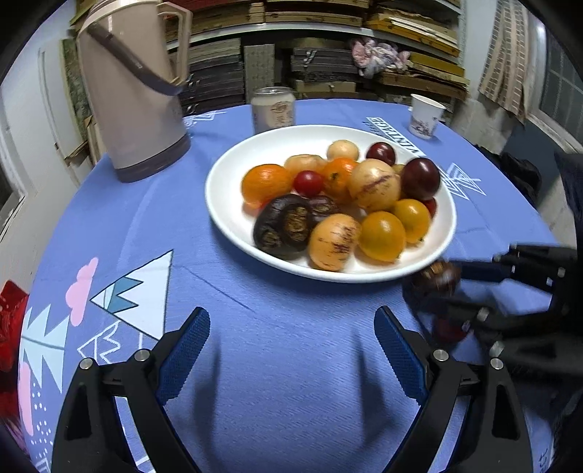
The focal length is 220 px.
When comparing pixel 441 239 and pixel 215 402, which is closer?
pixel 215 402

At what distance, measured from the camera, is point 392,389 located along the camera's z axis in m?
0.118

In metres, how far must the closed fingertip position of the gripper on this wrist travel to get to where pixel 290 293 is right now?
0.038

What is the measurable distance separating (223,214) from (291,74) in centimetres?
135.4

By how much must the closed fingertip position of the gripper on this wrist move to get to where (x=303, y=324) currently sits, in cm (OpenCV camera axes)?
(0.8, 2.0, 2.2)

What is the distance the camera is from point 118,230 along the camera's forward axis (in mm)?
219

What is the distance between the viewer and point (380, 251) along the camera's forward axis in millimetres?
154

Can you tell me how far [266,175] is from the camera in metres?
0.181

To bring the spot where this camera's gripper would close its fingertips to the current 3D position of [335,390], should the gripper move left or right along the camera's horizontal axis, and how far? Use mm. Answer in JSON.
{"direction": "right", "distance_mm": 28}

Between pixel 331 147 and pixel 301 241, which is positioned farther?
pixel 331 147

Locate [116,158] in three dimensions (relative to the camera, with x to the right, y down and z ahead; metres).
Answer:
(-0.287, -0.147, 0.261)

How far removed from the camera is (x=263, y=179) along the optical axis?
0.180 meters

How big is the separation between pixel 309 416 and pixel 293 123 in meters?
0.342

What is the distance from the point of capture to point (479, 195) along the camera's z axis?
249 mm

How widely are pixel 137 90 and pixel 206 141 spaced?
0.171 metres

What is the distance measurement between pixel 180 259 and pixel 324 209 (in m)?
0.138

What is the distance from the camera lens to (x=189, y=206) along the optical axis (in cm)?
23.8

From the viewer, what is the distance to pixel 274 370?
0.132 metres

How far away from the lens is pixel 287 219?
15.0cm

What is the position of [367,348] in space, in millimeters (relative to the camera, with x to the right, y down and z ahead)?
(52, 70, 138)

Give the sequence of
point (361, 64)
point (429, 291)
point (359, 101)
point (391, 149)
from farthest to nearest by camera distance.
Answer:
point (361, 64) → point (359, 101) → point (391, 149) → point (429, 291)

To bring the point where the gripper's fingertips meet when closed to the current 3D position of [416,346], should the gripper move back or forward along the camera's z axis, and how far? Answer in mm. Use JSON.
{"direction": "back", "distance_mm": 56}

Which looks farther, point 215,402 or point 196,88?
point 196,88

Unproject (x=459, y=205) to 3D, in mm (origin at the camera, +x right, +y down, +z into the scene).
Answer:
(224, -57, 235)

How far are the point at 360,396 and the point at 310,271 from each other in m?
0.091

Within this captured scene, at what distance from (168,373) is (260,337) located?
86 millimetres

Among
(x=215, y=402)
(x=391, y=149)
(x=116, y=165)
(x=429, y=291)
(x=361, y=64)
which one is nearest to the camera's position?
(x=215, y=402)
